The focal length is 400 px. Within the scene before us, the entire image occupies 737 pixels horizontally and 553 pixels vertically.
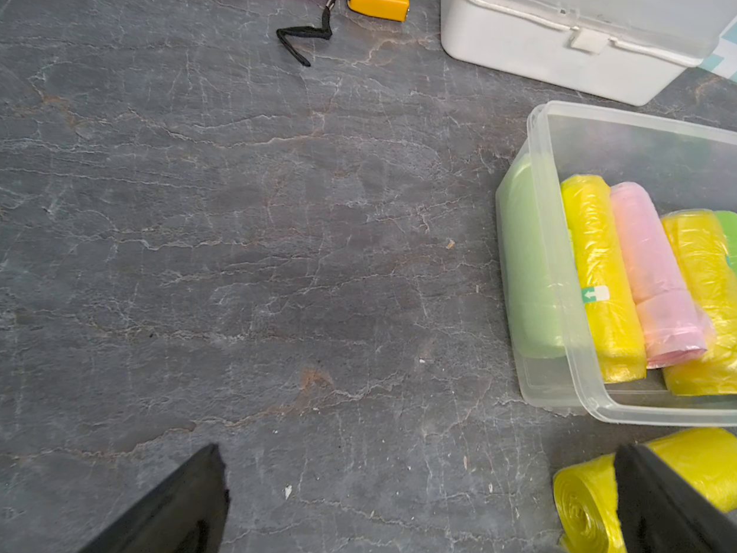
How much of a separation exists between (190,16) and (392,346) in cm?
31.0

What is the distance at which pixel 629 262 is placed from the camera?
0.28m

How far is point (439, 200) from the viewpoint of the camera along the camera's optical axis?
324 mm

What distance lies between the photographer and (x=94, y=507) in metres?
0.23

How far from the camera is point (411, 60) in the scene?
37.1cm

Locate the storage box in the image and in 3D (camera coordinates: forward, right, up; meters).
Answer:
(703, 149), at (0.285, 0.272, 0.096)

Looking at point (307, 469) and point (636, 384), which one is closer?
point (307, 469)

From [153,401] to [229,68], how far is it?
242 mm

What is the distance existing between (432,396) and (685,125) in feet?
0.89

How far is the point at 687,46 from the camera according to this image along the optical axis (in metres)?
0.33

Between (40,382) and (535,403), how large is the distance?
0.969ft

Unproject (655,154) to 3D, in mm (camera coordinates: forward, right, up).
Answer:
(289, 233, 92)

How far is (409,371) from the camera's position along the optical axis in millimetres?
274

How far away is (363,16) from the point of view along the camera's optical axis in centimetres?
38.0

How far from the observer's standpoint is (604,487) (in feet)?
0.73

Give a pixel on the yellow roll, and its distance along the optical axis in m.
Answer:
(715,466), 0.238 m

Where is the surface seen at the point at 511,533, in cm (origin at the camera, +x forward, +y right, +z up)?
(25.0, 9.1, -15.0)

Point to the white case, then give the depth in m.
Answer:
[549, 44], 0.346 m

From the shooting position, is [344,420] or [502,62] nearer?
[344,420]

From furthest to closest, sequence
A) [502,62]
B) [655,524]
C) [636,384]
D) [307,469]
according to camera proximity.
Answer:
[502,62], [636,384], [307,469], [655,524]
